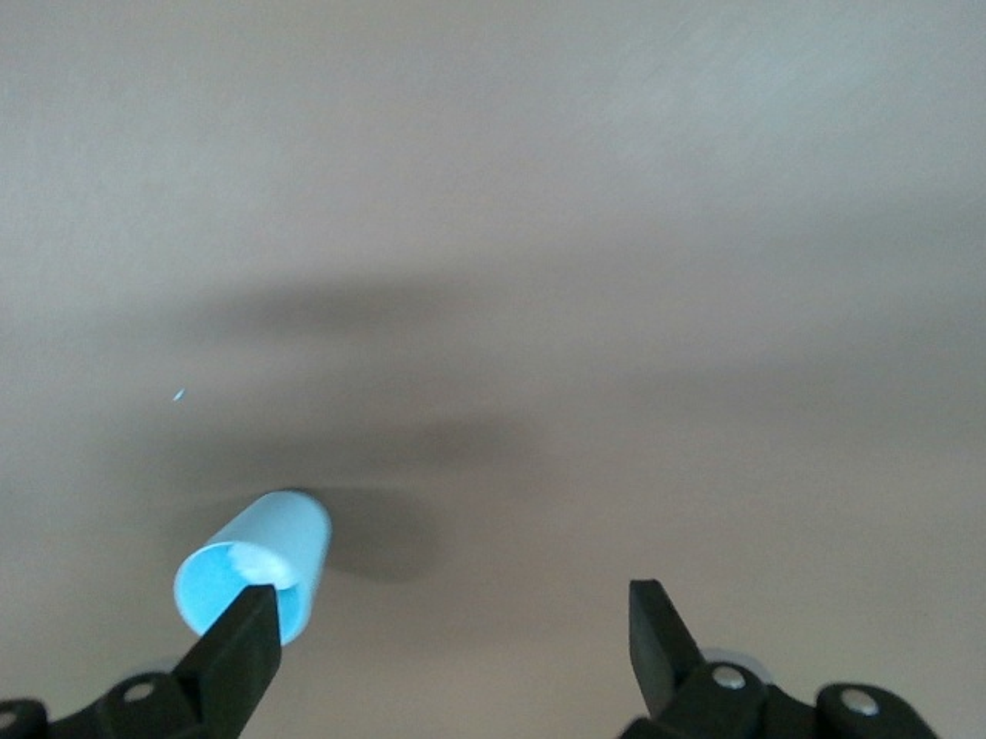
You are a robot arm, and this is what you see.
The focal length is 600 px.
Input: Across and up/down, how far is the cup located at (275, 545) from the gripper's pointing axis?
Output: Move the gripper 117 mm left and 63 mm down.
